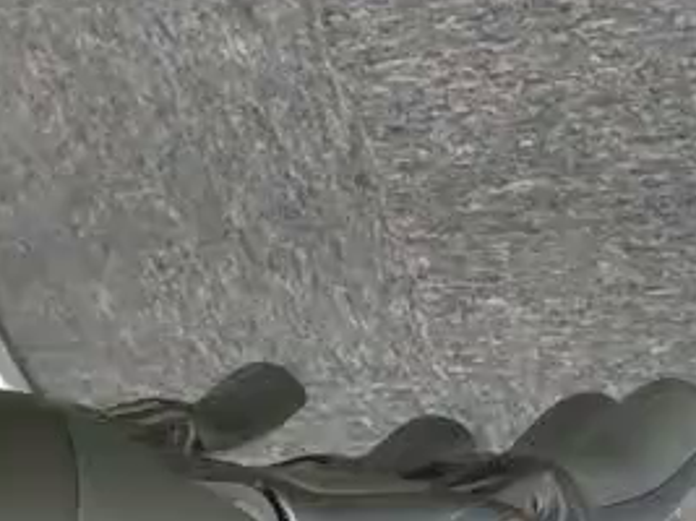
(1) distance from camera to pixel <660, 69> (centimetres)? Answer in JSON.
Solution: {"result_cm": 22.8}
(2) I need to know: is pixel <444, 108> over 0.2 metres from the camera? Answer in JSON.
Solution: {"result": true}
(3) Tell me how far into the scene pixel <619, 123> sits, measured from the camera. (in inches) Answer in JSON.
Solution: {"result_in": 9.4}
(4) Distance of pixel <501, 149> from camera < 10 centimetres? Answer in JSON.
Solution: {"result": false}
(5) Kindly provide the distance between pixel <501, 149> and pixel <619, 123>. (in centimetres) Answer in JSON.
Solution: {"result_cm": 2.8}
